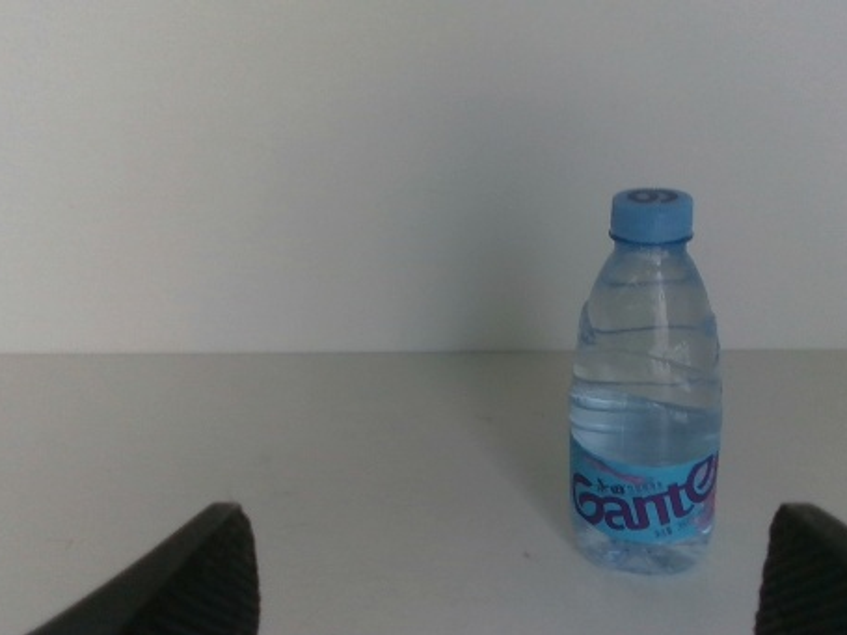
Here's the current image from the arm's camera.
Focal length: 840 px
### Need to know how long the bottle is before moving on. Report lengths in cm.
16.4 cm

